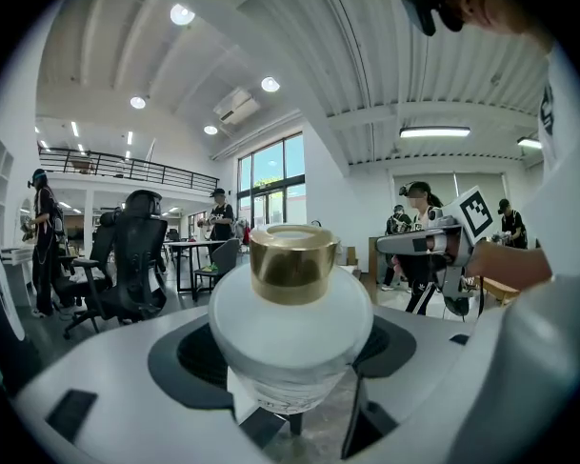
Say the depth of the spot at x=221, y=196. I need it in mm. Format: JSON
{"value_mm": 2164}
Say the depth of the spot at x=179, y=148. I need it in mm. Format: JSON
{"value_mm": 4159}
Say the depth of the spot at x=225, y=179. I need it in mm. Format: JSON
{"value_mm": 5743}
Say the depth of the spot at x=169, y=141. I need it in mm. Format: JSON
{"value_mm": 3736}
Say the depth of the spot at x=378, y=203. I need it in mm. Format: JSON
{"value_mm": 3063}
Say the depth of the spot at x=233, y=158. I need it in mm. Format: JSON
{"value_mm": 5512}
